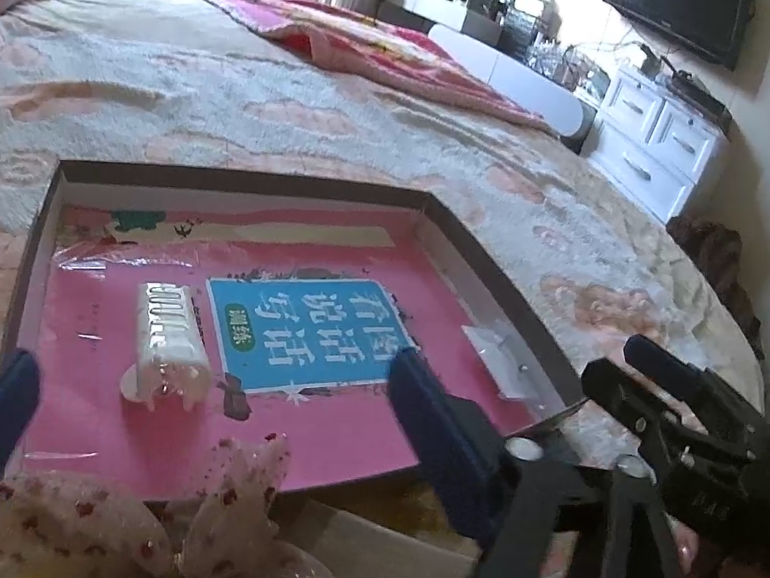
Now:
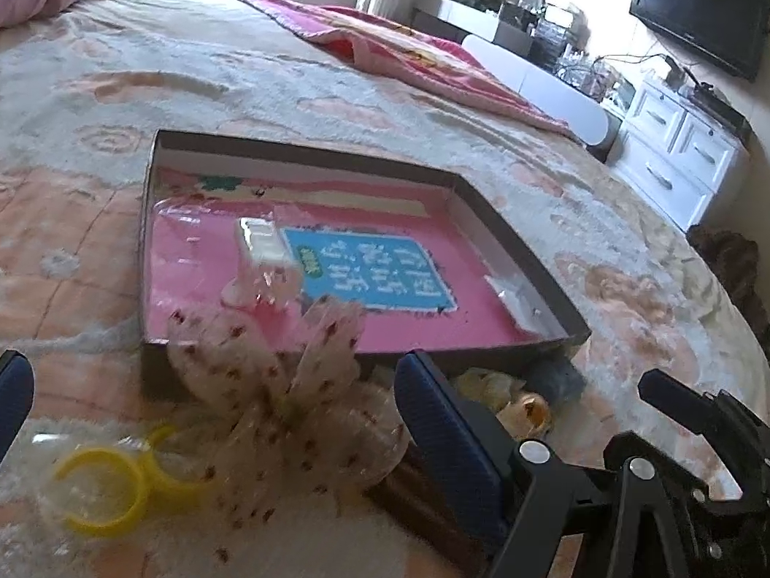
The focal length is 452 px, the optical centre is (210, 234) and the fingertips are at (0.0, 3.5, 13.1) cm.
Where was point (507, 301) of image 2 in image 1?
[489, 360]
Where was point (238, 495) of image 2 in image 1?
out of view
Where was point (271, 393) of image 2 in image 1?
[148, 571]
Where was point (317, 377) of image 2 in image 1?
[210, 554]
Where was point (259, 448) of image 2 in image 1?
out of view
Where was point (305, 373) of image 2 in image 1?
[194, 548]
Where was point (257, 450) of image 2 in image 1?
out of view
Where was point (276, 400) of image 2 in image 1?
[156, 577]
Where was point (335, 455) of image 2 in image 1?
out of view
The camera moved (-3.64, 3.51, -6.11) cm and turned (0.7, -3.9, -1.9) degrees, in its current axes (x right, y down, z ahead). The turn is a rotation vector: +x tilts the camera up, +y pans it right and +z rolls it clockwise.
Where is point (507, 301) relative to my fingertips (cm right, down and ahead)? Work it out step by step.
Match in image 1: (489, 360)
Lens distortion: too large to triangulate
Depth by eye: about 27.4 cm
Right of the camera: about 21.7 cm
Down from the camera: about 4.9 cm
From the fingertips = (right, down, depth) - fingertips = (21.7, 4.9, 27.4) - (0.0, 3.5, 13.1) = (21.7, 1.4, 14.3) cm
Between the fingers? no
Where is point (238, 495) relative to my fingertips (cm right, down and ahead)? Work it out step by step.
Match in image 1: out of view, so can't triangulate
Depth by eye: about 13.6 cm
Right of the camera: about 1.0 cm
Down from the camera: about 8.9 cm
From the fingertips = (right, down, depth) - fingertips = (1.0, 8.9, 13.6) - (0.0, 3.5, 13.1) = (1.0, 5.4, 0.5) cm
Between the fingers? no
